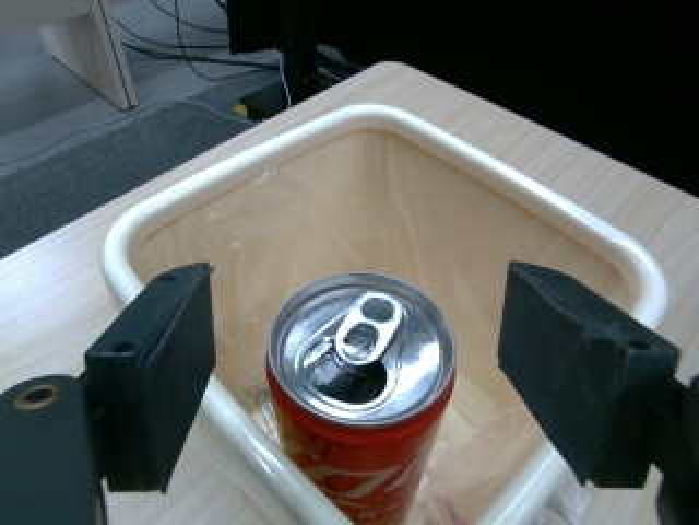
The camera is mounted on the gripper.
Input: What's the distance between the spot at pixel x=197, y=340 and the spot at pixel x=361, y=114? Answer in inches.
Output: 6.6in
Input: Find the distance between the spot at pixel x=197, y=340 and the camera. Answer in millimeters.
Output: 89mm
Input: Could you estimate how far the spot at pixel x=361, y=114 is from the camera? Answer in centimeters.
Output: 22.9cm
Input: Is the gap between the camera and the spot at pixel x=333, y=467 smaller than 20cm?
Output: Yes
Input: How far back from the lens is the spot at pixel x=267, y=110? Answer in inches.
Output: 61.2in
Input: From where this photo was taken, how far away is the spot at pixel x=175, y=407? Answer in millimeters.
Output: 77mm
